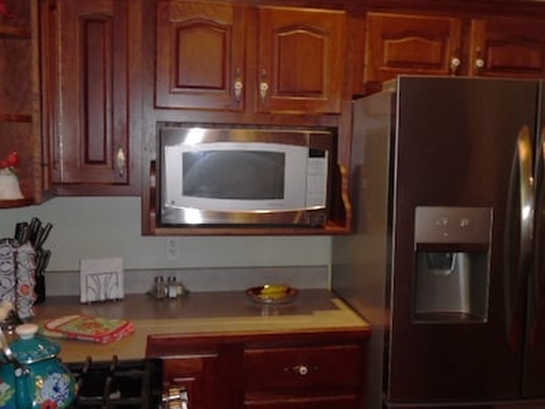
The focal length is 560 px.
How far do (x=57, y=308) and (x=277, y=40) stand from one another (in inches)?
53.6

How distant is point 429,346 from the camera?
71.2 inches

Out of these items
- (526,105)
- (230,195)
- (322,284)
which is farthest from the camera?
(322,284)

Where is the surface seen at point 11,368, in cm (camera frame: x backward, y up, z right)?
(-118, -35, -55)

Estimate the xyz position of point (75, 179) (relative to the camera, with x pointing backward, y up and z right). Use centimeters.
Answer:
(-212, 9, -74)

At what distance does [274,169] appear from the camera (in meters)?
2.14

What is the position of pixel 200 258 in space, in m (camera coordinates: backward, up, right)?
(-2.51, -0.24, -0.32)

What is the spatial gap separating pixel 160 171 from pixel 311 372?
92 centimetres

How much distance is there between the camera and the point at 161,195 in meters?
2.08

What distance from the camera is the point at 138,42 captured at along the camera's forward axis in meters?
2.09

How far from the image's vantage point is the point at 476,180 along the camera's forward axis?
5.83 feet

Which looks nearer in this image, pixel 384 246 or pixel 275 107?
pixel 384 246

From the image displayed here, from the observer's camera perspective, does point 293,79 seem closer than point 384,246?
No

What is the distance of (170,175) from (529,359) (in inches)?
54.8

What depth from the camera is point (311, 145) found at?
7.08 feet

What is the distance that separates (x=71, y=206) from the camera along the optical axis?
2406 mm

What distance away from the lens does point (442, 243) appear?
1.78 meters

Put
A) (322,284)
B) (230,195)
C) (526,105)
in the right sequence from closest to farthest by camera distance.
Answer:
(526,105), (230,195), (322,284)

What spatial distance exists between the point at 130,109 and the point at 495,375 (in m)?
1.59

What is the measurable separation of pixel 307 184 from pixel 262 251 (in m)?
0.53

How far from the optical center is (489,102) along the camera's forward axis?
177 cm

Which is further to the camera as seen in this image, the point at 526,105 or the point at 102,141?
the point at 102,141

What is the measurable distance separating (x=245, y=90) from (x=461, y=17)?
3.08 feet
